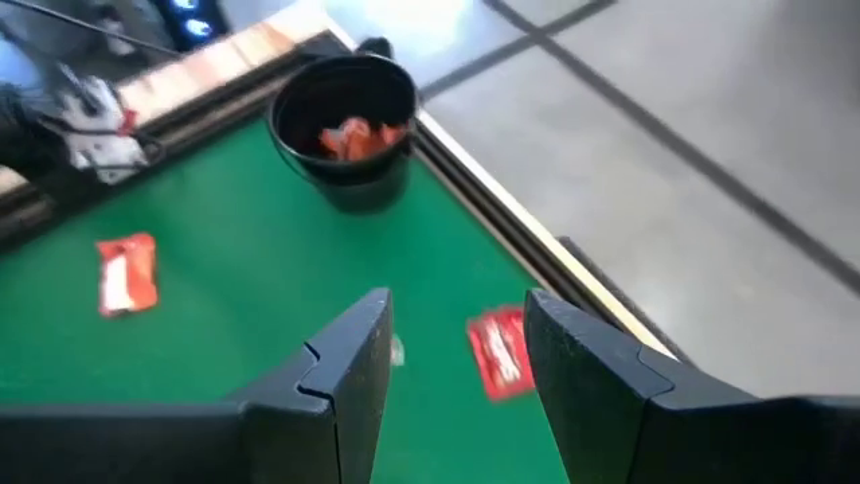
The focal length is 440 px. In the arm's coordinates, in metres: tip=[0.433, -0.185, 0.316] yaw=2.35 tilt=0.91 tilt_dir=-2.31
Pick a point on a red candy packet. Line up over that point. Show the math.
Red candy packet: pixel (497, 336)
Going straight down, the gripper lands at: (463, 448)
Error right in the picture ~ 0.036 m
Error up in the picture ~ 0.096 m
Picture right, in the arm's axes = (cos(yaw), sin(yaw)) = (cos(2.35), sin(2.35)) = (-0.703, 0.711)
Picture up, in the arm's axes = (-sin(yaw), cos(yaw)) = (-0.711, -0.703)
Move = error right * picture right + error up * picture up = 0.036 * (-0.703, 0.711) + 0.096 * (-0.711, -0.703) = (-0.094, -0.042) m
Goal = tip + move = (0.433, -0.185) + (-0.094, -0.042) = (0.339, -0.227) m
Distance to move = sqrt((-0.094)**2 + (-0.042)**2) = 0.103 m
Already lined up (within 0.02 m)? 0.103 >= 0.02, so no
